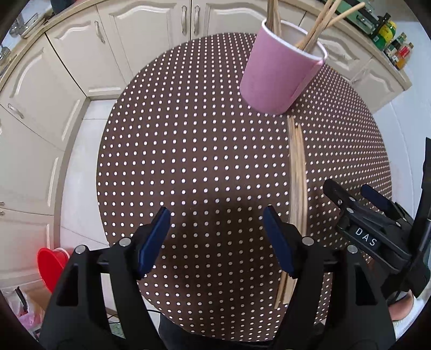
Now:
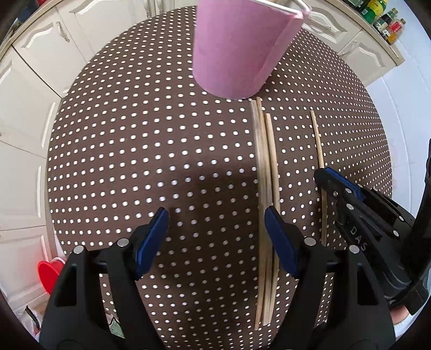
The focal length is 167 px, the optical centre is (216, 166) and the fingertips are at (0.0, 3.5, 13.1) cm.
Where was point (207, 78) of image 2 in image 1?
[254, 97]
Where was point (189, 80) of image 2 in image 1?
[237, 96]
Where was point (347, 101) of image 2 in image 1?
[355, 127]
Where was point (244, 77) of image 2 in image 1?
[280, 100]
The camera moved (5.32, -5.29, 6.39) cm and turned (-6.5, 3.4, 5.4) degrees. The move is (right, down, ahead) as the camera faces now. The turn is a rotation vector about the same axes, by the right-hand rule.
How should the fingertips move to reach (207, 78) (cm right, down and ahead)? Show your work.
Match in image 1: (254, 97)
Lens distortion: too large to triangulate
Depth by eye ≈ 13.2 cm
Right of the camera ≈ -0.8 cm
Down from the camera ≈ -7.8 cm
Offset = (right, down, depth) - fingertips = (-0.8, -7.8, 13.2) - (0.0, 3.5, 13.1) = (-0.8, -11.3, 0.1) cm
Between the fingers? no
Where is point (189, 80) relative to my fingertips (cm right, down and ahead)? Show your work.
Match in image 1: (237, 96)
Lens distortion: too large to triangulate
Depth by eye ≈ 15.5 cm
Right of the camera ≈ -2.8 cm
Down from the camera ≈ -9.0 cm
Offset = (right, down, depth) - fingertips = (-2.8, -9.0, 15.5) - (0.0, 3.5, 13.1) = (-2.8, -12.5, 2.4) cm
Between the fingers? no
